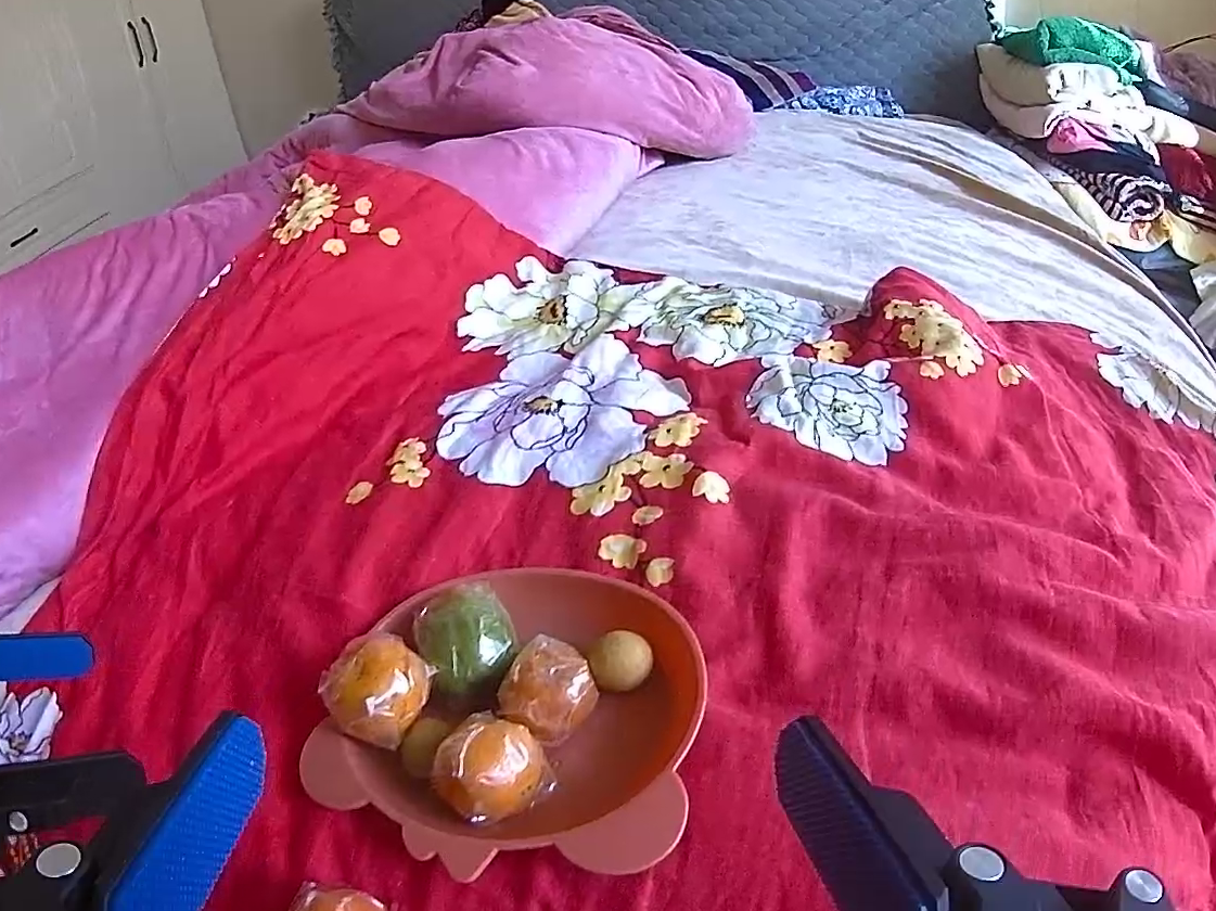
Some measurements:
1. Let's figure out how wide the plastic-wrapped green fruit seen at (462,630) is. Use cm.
3.9 cm
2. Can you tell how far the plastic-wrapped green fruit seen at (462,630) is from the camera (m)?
0.273 m
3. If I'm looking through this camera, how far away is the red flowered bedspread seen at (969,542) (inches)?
10.5 in
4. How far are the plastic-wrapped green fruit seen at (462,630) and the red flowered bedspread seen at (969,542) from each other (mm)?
243 mm
